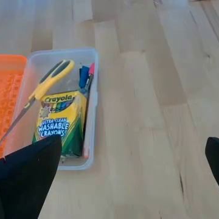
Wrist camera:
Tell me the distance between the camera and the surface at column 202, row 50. 36.4 centimetres
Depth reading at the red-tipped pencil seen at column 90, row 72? 35.5 centimetres
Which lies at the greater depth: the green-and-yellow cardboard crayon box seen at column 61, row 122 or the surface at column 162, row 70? the surface at column 162, row 70
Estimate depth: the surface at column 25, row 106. 32.1 centimetres
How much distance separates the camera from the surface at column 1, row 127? 34.5 centimetres
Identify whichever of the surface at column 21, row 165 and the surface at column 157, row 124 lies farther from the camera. the surface at column 157, row 124
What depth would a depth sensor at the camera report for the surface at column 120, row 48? 39.6 centimetres
